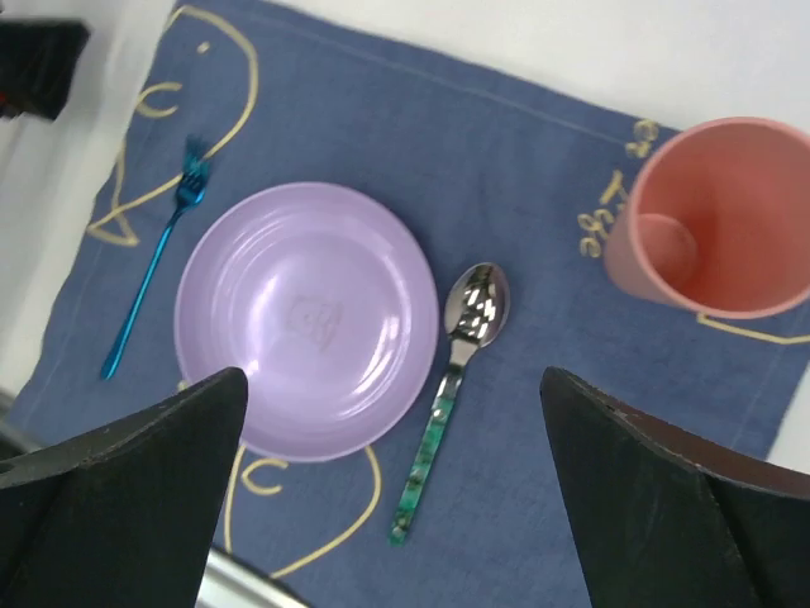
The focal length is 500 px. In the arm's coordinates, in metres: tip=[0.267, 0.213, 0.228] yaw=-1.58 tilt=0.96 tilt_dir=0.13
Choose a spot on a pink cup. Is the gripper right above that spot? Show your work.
Pink cup: pixel (720, 217)
Spot straight below the gripper: (454, 357)
Offset right in the image ~ 0.159 m
Offset up in the image ~ 0.083 m
Image right, in the arm's axes = (cos(yaw), sin(yaw)) = (cos(-1.58), sin(-1.58)) = (-0.009, -1.000)
Image up, in the arm's axes = (-sin(yaw), cos(yaw)) = (1.000, -0.009)
Move = offset right * image right + offset up * image up = 0.159 * (-0.009, -1.000) + 0.083 * (1.000, -0.009) = (0.082, -0.160) m
Goal = tip + move = (0.267, 0.213) + (0.082, -0.160) = (0.349, 0.053) m
Distance to move = sqrt(0.082**2 + (-0.160)**2) = 0.180 m
Lined up (within 0.02 m)? 0.180 >= 0.02, so no
